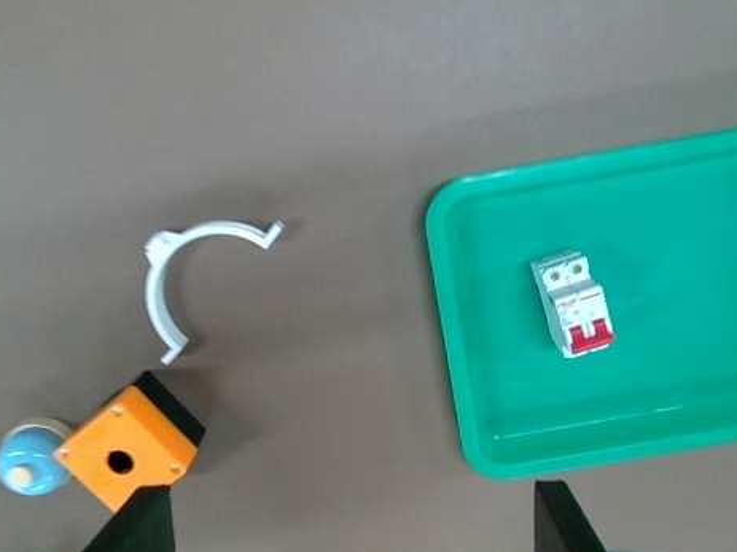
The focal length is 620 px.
Of the point at (333, 128) and the point at (572, 479), which has the smaller depth?
[A] the point at (572, 479)
[B] the point at (333, 128)
=> B
Is the gap between the camera and the point at (705, 446) smaller than 0.3 meters?
[A] No
[B] Yes
=> A
If I'm looking through this camera, how far away is the point at (540, 174)?
[A] 0.113 meters
[B] 0.229 meters
[C] 0.463 meters
=> C
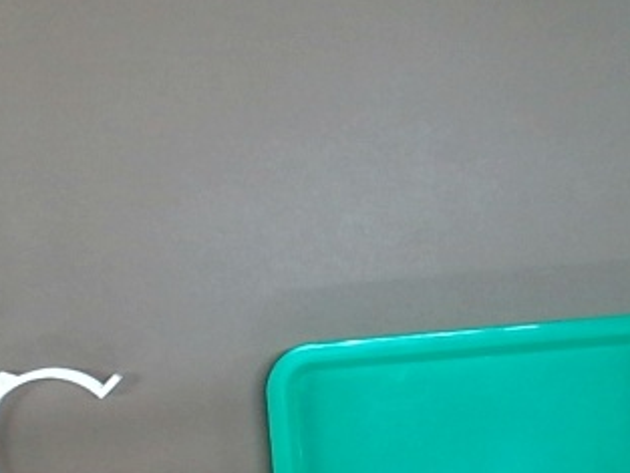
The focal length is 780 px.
Is the gap between the camera and the point at (178, 133) smaller than 0.3 meters?
[A] No
[B] Yes
=> A
If I'm looking through this camera, how far away is the point at (69, 266)?
[A] 0.065 meters
[B] 0.597 meters
[C] 0.136 meters
[D] 0.286 meters
=> B
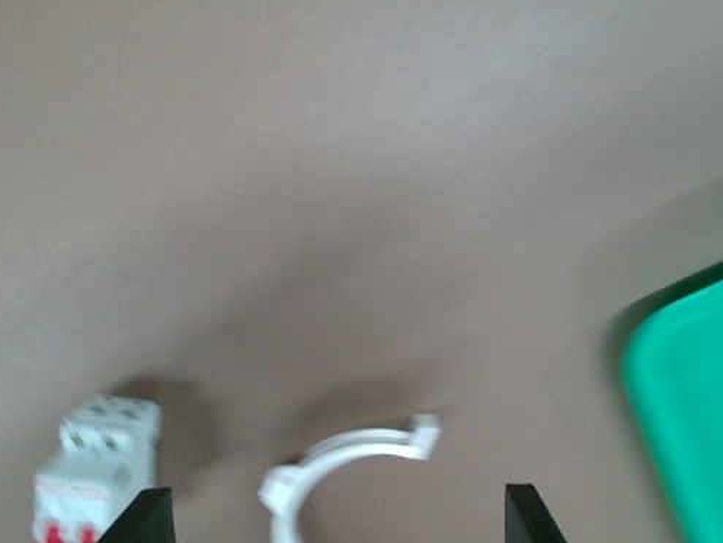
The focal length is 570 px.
Is the gap between the camera and the point at (611, 360) smaller than 0.2 meters?
[A] Yes
[B] No
=> B
If I'm looking through this camera, how far away is the point at (89, 373)?
[A] 0.338 meters
[B] 1.470 meters
[C] 0.705 meters
=> A
